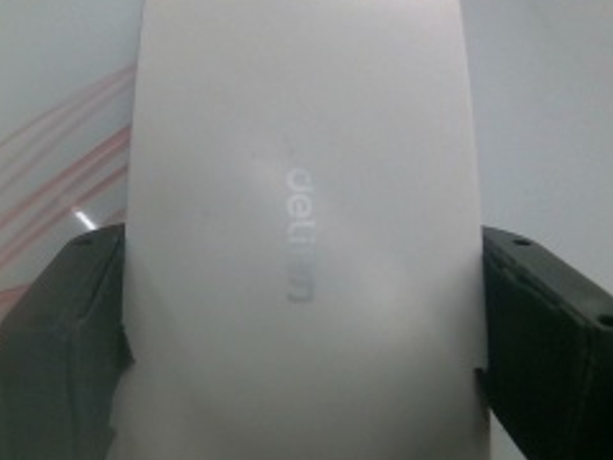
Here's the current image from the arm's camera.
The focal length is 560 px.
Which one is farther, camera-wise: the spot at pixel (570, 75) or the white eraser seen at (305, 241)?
The spot at pixel (570, 75)
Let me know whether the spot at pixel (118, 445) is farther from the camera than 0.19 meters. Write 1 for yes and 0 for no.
0
